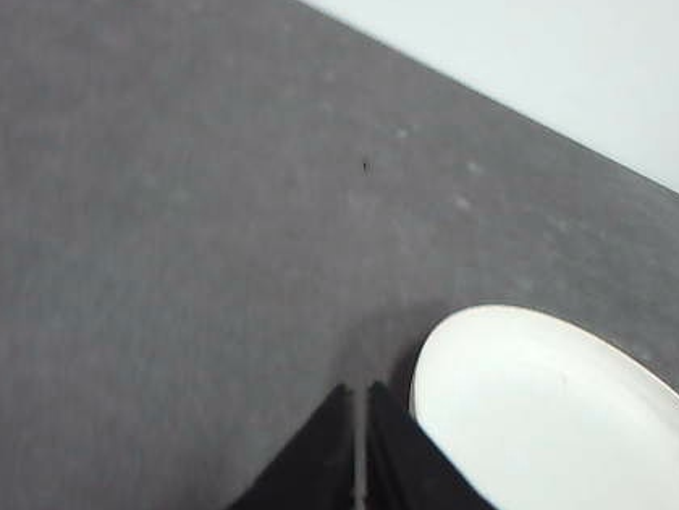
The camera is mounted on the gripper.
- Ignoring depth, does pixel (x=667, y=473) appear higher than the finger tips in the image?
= No
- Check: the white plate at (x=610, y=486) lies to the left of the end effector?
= No
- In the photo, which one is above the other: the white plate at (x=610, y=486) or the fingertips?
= The fingertips
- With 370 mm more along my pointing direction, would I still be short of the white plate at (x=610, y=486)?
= No
